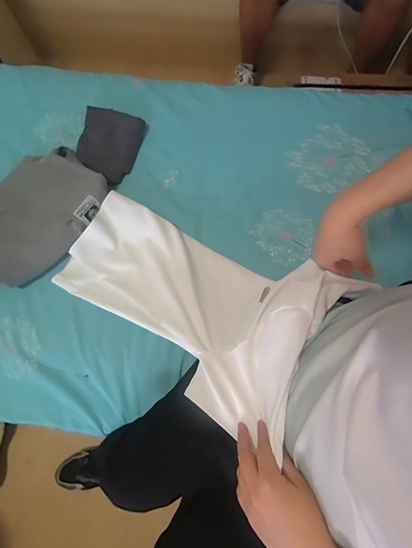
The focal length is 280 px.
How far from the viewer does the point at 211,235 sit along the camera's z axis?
75.5 cm

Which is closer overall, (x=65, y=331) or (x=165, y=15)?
(x=65, y=331)

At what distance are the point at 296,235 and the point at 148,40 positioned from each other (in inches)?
58.17

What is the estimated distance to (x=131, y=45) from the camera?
1532mm

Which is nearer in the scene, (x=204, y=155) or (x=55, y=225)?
(x=55, y=225)

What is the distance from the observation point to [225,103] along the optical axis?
863 mm

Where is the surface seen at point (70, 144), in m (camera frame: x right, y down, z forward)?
(-0.406, -0.388, 0.850)

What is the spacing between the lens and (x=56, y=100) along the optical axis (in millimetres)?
854

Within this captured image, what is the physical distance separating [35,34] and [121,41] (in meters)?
0.460

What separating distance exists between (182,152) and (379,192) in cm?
58.5

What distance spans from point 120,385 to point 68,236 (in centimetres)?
38.0

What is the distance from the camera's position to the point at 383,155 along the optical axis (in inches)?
32.15

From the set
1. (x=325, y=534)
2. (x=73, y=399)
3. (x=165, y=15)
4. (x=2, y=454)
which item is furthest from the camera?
(x=165, y=15)

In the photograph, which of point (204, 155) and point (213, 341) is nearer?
point (213, 341)

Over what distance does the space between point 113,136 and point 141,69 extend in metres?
1.234

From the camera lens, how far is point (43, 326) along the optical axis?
2.185ft

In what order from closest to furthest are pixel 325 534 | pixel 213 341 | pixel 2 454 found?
pixel 325 534, pixel 213 341, pixel 2 454

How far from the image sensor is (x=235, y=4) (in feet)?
4.204

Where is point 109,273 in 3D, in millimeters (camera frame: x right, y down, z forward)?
(-235, -2, 692)

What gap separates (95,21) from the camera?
4.683 feet

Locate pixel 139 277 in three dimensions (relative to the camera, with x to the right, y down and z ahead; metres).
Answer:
(-0.158, 0.009, 0.675)

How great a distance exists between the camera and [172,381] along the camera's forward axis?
0.624 m

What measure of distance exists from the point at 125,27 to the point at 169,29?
225 mm
